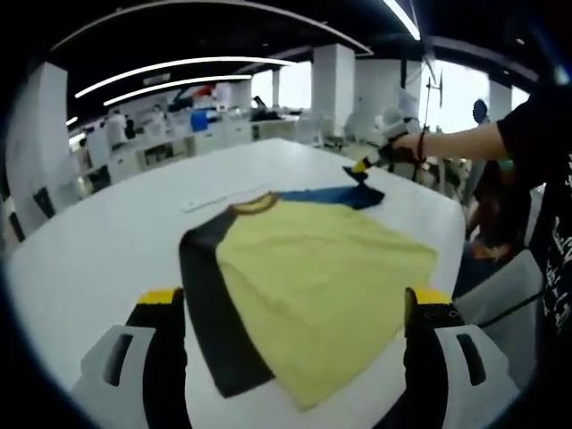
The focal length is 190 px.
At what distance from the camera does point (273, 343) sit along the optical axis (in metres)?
0.197

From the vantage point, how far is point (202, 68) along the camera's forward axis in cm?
386.3

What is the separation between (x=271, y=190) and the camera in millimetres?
565

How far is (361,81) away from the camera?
11.666 feet

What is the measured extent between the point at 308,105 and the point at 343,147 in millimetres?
1687

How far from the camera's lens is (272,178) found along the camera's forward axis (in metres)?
0.647

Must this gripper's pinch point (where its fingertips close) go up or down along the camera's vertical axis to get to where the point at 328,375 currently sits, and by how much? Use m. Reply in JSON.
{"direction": "down", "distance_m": 0.138}

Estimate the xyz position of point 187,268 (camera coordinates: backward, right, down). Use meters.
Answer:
(-0.297, -0.192, 0.100)

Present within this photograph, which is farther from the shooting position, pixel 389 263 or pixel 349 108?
pixel 349 108

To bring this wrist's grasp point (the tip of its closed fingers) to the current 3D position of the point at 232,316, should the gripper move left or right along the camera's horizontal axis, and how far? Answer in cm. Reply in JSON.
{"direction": "left", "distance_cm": 8.1}

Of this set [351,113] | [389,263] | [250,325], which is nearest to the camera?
[250,325]

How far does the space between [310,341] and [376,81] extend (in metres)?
4.832

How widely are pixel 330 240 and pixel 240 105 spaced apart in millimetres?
6645

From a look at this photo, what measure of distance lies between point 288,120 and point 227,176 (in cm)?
227.4

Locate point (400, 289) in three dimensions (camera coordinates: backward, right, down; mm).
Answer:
(-261, 177, 125)

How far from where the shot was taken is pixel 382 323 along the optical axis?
0.702 feet

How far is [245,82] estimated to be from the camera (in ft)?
17.421

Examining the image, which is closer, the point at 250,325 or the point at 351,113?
the point at 250,325

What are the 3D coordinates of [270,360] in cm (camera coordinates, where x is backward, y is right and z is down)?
(-17.7, -2.7, 17.6)

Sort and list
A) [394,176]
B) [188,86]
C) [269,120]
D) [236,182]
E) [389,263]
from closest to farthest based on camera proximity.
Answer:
[389,263]
[236,182]
[394,176]
[269,120]
[188,86]

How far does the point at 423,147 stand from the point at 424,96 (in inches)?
164.09

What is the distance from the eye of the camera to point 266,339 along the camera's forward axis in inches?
7.91

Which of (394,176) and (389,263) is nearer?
(389,263)

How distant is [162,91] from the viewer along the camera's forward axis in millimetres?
3979

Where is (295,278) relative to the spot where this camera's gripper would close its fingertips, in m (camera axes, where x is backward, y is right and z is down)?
(-0.166, 0.006, 0.053)

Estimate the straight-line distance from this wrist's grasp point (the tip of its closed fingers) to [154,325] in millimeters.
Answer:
90

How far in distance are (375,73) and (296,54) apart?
2.053m
